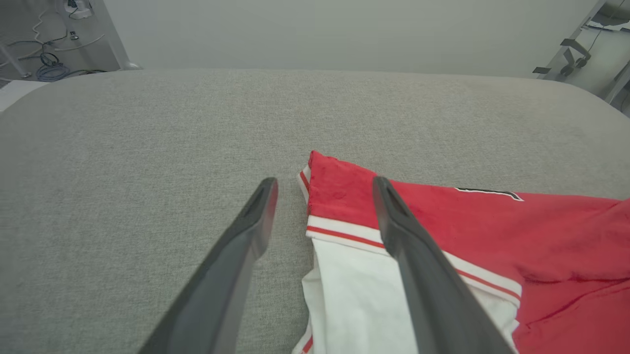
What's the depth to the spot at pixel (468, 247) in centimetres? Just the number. 19.1
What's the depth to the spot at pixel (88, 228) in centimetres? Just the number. 18.3
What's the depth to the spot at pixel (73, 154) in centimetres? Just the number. 22.8
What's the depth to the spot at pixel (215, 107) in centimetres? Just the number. 28.8
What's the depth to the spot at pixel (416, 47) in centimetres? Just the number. 61.2
